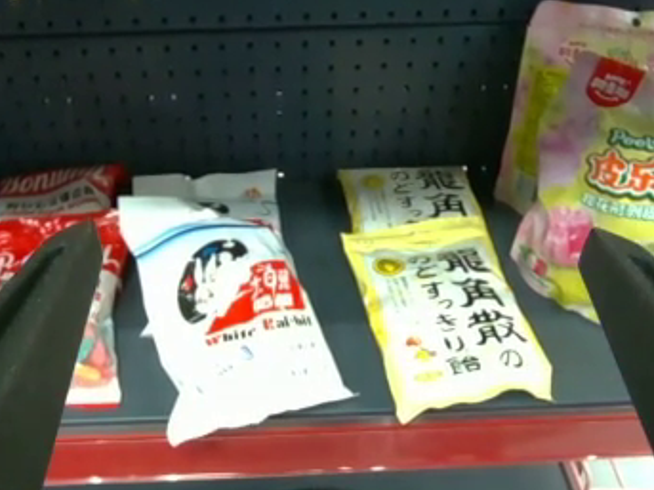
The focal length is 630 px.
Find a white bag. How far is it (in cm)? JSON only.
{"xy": [233, 309], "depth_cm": 46.9}
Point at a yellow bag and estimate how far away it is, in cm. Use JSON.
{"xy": [441, 309], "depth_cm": 50.1}
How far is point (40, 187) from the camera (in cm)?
60.0
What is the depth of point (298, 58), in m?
0.56
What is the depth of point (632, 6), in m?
0.54
